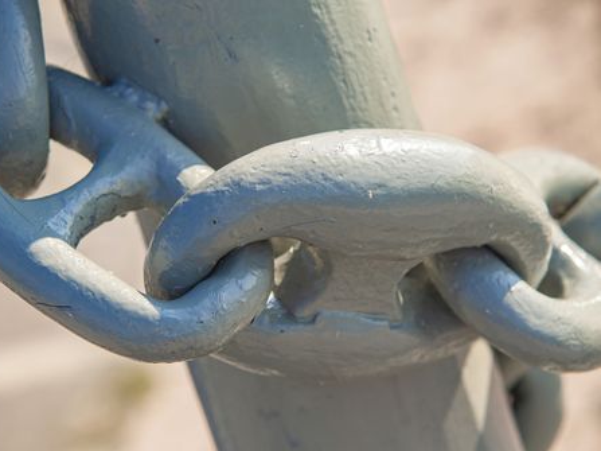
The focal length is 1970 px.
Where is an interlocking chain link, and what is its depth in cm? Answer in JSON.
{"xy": [74, 213], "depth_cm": 72.0}
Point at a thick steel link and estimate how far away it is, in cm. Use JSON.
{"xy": [359, 236], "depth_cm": 69.8}
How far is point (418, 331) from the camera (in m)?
0.754
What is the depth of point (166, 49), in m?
0.753
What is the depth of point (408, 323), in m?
0.752
